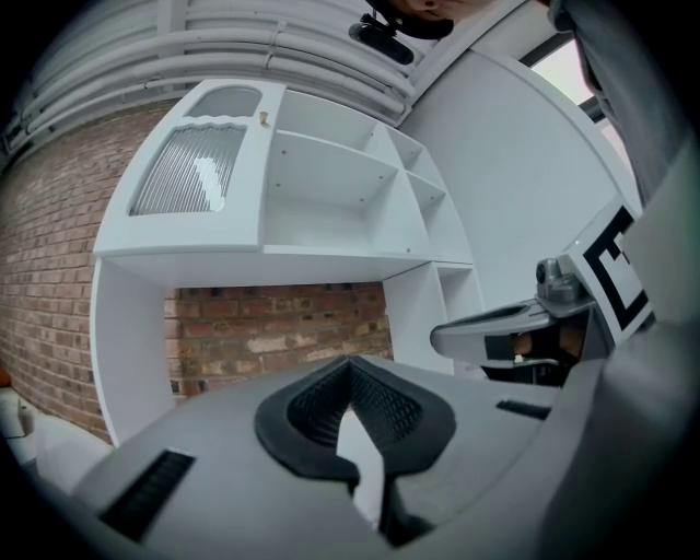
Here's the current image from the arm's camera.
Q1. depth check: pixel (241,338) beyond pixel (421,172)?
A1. No

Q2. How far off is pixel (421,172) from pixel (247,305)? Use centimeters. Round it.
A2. About 95 centimeters.

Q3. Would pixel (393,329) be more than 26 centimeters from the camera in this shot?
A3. Yes

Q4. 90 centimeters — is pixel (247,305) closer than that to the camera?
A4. Yes

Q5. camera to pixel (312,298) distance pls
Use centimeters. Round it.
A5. 57 centimeters.

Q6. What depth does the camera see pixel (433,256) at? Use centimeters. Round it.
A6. 42 centimeters or so.

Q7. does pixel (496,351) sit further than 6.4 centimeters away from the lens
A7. Yes

